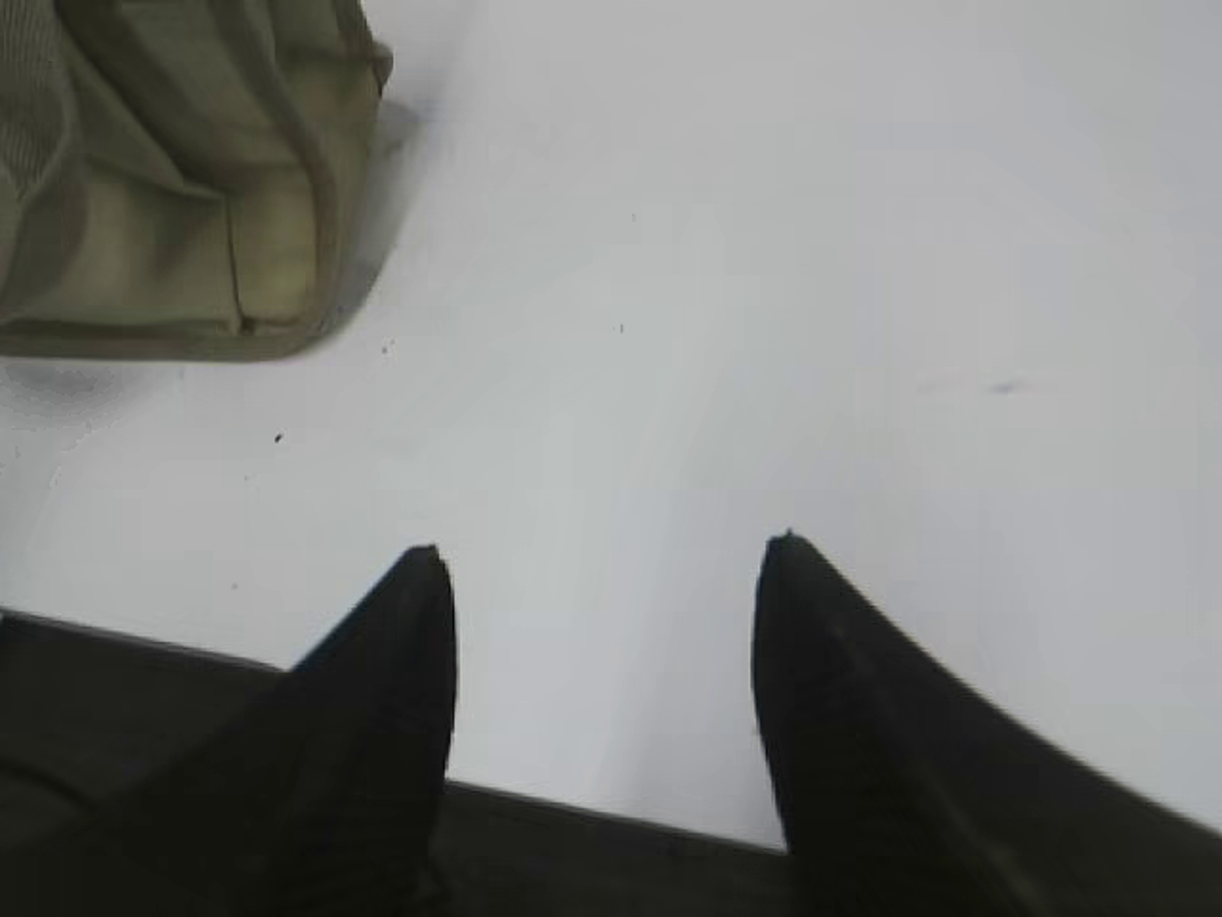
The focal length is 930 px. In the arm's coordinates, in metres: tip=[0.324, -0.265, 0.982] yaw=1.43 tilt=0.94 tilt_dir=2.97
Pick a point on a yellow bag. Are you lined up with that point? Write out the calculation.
Yellow bag: pixel (182, 182)
Spot straight below the gripper: (573, 823)
Offset right in the image: about -0.146 m
Offset up in the image: about 0.215 m
Image right, in the arm's axes = (cos(yaw), sin(yaw)) = (cos(1.43), sin(1.43)) = (0.140, 0.990)
Image up, in the arm's axes = (-sin(yaw), cos(yaw)) = (-0.990, 0.140)
Move = offset right * image right + offset up * image up = -0.146 * (0.140, 0.990) + 0.215 * (-0.990, 0.140) = (-0.233, -0.114) m
Goal = tip + move = (0.324, -0.265) + (-0.233, -0.114) = (0.091, -0.379) m
Length of the move = sqrt((-0.233)^2 + (-0.114)^2) = 0.259 m
Lined up (within 0.02 m)? 0.259 >= 0.02, so no
